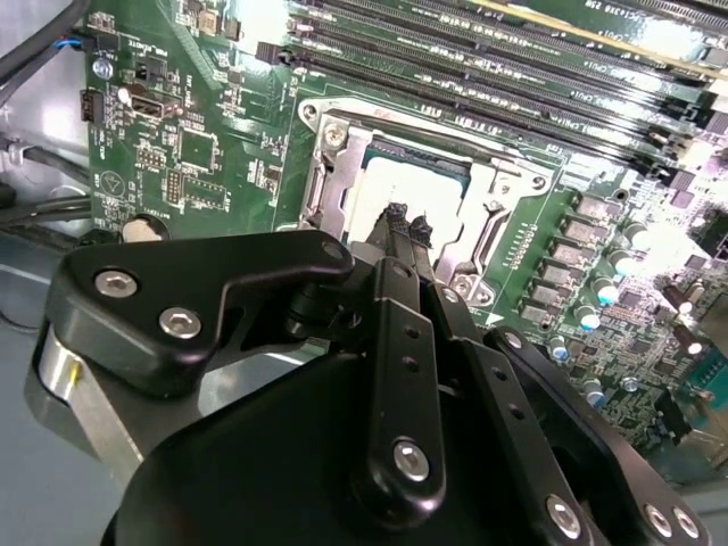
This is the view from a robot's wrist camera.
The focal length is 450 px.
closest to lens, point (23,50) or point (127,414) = Point (127,414).
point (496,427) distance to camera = 3 inches.
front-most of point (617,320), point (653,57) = Point (653,57).
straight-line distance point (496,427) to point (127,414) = 2 inches.
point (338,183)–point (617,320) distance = 5 inches.
